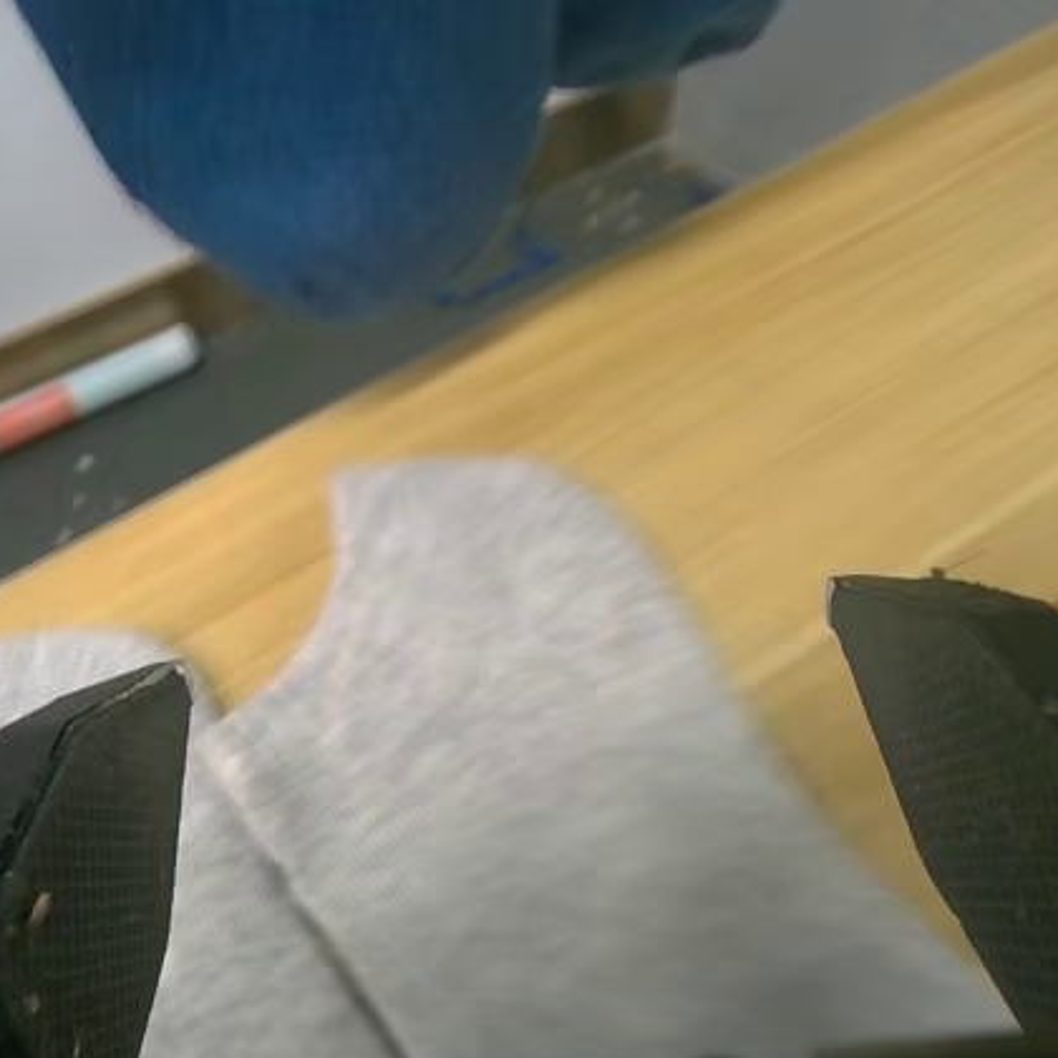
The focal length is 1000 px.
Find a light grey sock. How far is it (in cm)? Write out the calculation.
Location: (512, 782)
Endpoints: (369, 995), (736, 704)
Apparent span = √((736 - 369)² + (995 - 704)²) = 468 px
Physical span ≈ 8.0 cm
Distance = focal length × physical span / apparent span = 1000 × 8.0 / 468 = 17.1 cm
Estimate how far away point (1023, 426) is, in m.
0.214
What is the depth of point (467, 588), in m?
0.187
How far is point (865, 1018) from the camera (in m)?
0.146
